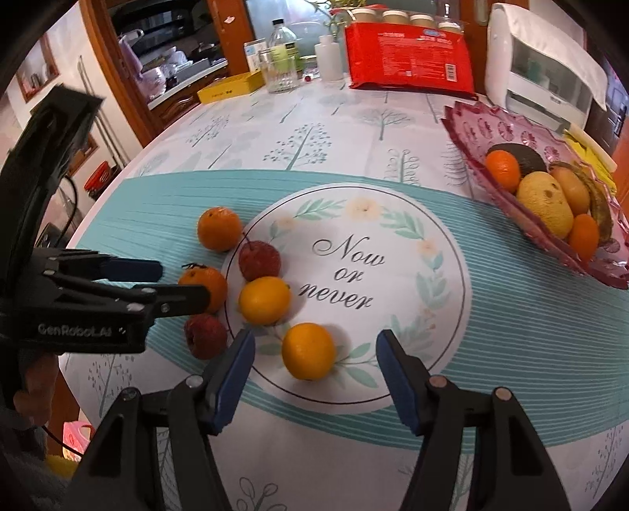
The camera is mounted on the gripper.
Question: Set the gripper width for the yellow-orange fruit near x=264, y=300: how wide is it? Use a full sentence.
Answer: Width-wise, the yellow-orange fruit near x=264, y=300 comes in at 3.6 centimeters.

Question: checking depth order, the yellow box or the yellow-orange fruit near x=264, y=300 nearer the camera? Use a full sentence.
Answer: Out of the yellow box and the yellow-orange fruit near x=264, y=300, closest to the camera is the yellow-orange fruit.

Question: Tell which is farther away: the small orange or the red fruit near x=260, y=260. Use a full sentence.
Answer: Given the small orange and the red fruit near x=260, y=260, the farther one from the lens is the red fruit.

